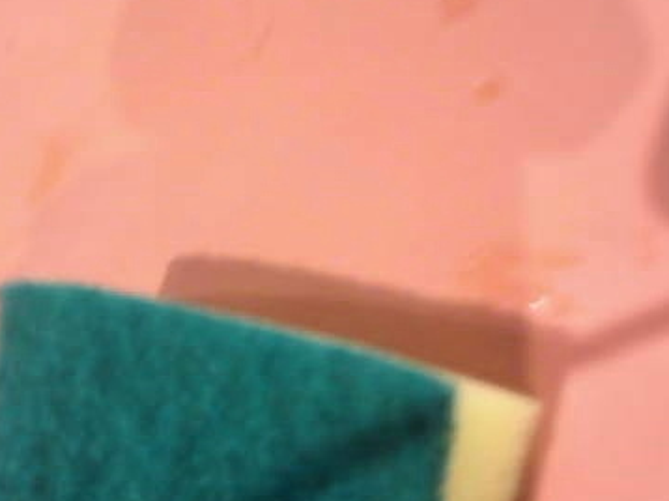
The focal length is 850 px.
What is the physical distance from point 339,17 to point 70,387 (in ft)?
0.223

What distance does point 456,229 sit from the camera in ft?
0.378

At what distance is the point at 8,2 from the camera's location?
0.575ft

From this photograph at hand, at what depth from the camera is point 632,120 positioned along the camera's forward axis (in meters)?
0.106

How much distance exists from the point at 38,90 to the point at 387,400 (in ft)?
0.364

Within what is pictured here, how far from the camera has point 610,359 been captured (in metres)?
0.101

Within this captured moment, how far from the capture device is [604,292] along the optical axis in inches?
4.07

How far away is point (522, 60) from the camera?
0.379ft

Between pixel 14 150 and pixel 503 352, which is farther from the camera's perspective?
pixel 14 150

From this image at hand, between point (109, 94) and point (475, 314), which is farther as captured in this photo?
point (109, 94)

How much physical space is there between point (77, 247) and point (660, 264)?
0.098 m

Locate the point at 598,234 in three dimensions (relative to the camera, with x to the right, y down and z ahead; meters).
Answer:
(0.033, -0.002, 0.105)

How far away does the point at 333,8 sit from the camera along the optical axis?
13.3cm

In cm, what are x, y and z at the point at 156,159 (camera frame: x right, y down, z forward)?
(-3.0, -1.5, 14.6)

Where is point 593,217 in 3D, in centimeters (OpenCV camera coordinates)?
(3.2, -0.4, 10.6)

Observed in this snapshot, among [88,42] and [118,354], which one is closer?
[118,354]

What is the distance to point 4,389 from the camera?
112 mm

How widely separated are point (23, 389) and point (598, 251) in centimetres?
7.6

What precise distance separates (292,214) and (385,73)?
0.025 m

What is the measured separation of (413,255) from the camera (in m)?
0.117

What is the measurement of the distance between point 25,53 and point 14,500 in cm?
9.6
